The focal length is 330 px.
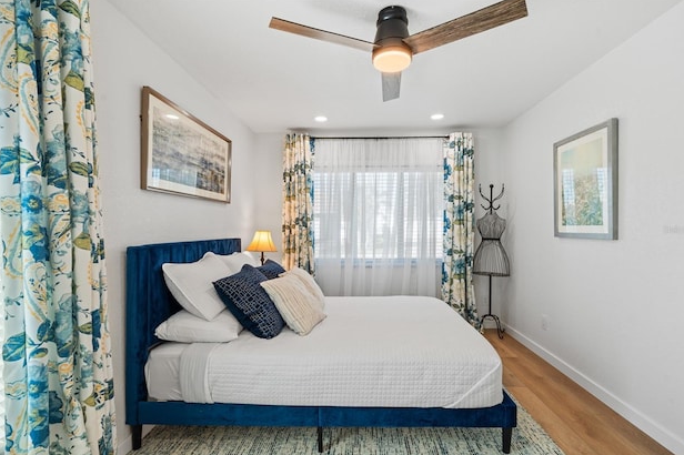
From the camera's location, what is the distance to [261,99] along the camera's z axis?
3.27 m

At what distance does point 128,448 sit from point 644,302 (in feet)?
10.9

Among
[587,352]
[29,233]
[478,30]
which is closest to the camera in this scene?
[29,233]

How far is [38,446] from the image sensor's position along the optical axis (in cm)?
123

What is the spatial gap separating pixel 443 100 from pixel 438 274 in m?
2.12

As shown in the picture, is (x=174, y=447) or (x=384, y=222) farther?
(x=384, y=222)

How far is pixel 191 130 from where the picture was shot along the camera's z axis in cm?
268

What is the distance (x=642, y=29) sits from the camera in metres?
2.11

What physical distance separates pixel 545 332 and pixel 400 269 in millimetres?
1695

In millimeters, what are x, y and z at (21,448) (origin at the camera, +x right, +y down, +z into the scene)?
(-1176, 814, 1240)

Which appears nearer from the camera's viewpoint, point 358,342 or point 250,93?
point 358,342

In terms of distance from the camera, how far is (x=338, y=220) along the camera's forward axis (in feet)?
14.1

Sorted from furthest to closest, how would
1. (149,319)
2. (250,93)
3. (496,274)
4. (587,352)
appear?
(496,274) > (250,93) > (587,352) > (149,319)

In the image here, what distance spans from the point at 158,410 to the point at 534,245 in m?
3.54

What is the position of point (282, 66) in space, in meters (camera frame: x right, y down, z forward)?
(-0.46, -1.25, 2.59)

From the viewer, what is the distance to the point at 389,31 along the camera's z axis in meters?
1.87

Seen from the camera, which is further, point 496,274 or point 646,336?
point 496,274

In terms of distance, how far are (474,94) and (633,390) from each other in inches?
103

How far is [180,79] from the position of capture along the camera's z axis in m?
2.61

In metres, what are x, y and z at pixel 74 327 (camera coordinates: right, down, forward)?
(-1.12, 0.42, 1.42)

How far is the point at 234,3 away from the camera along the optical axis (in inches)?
74.2

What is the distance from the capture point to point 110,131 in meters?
1.89

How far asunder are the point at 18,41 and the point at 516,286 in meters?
4.34
